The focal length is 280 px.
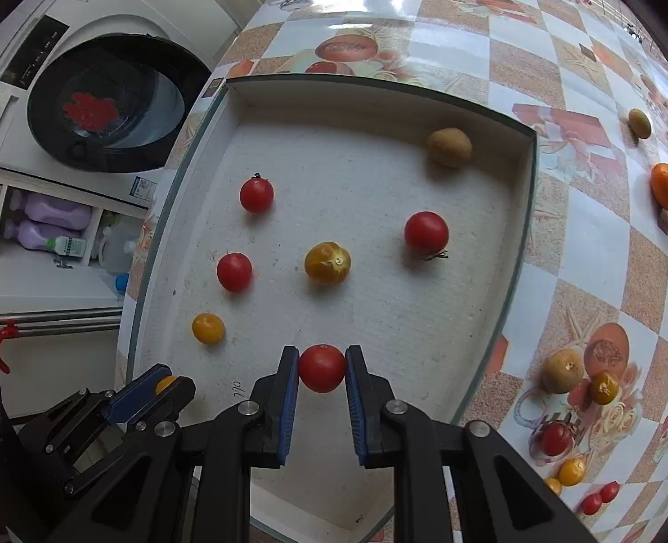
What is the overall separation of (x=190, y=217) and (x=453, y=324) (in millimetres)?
191

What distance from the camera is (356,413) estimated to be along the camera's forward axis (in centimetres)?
7.6

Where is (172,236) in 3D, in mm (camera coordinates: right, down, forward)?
(-116, -27, 174)

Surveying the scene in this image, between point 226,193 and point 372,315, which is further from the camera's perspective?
point 226,193

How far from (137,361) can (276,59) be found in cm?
28.3

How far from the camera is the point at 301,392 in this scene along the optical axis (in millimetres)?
155

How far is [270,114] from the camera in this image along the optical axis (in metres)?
0.183

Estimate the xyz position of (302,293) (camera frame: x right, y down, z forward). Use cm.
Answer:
(-1.8, 1.3, 16.0)

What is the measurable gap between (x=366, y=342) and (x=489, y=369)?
7.5cm

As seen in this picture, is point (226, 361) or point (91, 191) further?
point (91, 191)

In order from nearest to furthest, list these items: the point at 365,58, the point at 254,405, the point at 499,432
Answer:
the point at 254,405 < the point at 499,432 < the point at 365,58

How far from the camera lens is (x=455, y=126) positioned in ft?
0.445

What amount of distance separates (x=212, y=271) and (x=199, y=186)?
0.066 metres

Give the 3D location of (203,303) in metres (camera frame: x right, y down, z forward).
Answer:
(-0.093, 0.022, 0.181)

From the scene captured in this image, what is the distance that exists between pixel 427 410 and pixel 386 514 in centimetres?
6.8

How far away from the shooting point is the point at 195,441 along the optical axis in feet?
0.197

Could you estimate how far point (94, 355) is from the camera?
1.376 ft

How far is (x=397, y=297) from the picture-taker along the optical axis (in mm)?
147

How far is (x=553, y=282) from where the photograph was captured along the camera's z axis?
12.6cm

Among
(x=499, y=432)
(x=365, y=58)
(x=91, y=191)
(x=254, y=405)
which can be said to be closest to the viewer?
(x=254, y=405)

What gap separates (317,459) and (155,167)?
32.45 inches

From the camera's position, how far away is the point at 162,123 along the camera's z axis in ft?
1.851

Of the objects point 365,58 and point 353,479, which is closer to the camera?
point 353,479
